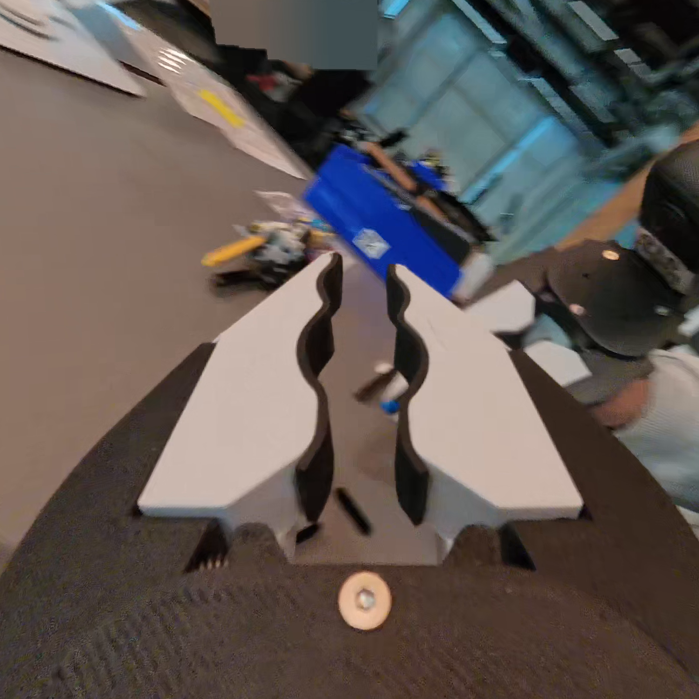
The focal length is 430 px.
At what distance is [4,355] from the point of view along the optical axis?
0.603 ft

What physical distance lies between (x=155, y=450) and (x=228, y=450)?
0.012 meters

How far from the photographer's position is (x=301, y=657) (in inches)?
1.96

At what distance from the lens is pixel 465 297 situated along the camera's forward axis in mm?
722

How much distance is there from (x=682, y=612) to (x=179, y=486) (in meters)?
0.069

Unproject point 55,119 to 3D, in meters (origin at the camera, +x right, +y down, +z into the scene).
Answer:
(-0.220, -0.176, 0.323)

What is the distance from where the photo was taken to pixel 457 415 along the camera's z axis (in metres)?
0.079

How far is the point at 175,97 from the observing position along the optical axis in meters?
0.561

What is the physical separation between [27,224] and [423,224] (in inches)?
21.97

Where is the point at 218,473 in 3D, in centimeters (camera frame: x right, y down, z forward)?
(-2.0, 1.9, 7.2)

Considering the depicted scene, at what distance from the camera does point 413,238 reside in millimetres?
647

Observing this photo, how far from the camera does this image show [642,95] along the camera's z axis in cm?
386.8

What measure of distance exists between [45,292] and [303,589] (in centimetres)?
22.3

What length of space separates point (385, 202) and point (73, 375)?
0.531 metres

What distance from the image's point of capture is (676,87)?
3.485 m

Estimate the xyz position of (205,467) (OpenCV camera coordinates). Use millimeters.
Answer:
(-22, 18, 73)

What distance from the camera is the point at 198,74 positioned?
0.745 meters
